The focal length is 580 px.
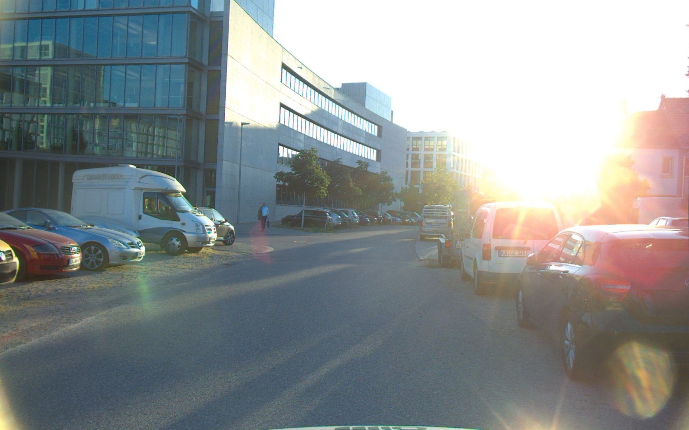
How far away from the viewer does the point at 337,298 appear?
1070 centimetres

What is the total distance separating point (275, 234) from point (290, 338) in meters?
28.5

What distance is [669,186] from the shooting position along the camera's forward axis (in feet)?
113

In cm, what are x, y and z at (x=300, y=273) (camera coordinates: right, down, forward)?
(-127, 155, 1503)

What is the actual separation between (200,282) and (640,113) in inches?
1383

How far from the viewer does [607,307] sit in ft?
17.0

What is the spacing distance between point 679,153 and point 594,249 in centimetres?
3373

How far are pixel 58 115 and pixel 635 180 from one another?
1555 inches

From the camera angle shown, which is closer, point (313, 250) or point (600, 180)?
point (313, 250)

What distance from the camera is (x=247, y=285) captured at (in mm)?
12500

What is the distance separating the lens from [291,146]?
182ft

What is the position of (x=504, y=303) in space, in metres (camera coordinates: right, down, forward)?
(2.82, 1.60, 10.56)

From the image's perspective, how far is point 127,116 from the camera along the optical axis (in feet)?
138

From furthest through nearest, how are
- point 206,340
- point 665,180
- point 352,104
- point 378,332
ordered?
point 352,104 > point 665,180 > point 378,332 > point 206,340

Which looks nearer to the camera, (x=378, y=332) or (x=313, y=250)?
(x=378, y=332)

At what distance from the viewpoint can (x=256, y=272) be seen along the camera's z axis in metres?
15.2

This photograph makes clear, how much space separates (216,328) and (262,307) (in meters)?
1.80

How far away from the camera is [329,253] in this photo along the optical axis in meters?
22.8

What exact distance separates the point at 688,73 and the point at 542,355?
16.9m

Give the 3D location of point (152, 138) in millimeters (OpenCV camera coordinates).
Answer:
(-14153, -4979, 41551)

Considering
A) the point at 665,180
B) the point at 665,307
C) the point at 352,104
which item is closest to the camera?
the point at 665,307

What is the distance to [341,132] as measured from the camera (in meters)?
71.1

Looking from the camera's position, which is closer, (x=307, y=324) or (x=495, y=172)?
(x=307, y=324)
